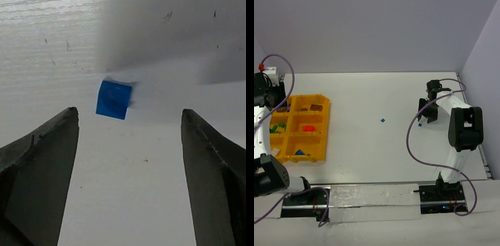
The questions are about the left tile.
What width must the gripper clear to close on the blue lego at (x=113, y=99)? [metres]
roughly 0.018 m
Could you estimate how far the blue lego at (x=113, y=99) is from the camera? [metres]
roughly 0.169 m
